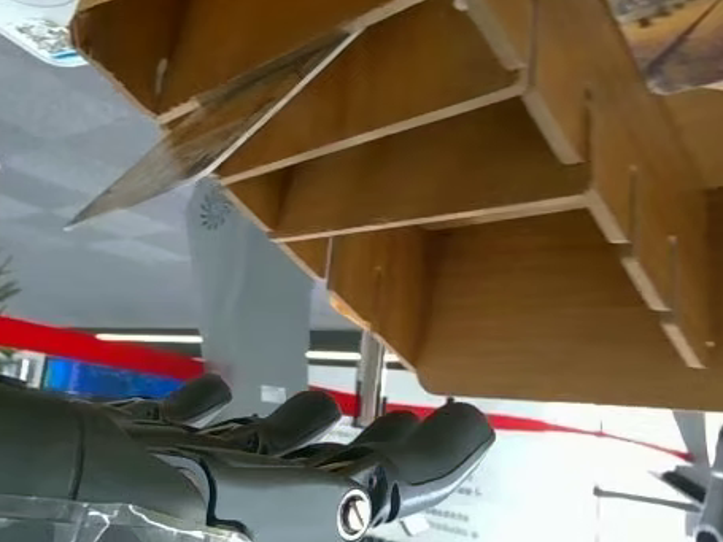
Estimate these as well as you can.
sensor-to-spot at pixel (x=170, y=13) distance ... 7.4 in
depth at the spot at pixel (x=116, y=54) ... 7.0 in
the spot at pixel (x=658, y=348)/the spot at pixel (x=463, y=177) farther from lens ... the spot at pixel (x=658, y=348)
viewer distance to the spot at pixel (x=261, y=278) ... 50.8 in
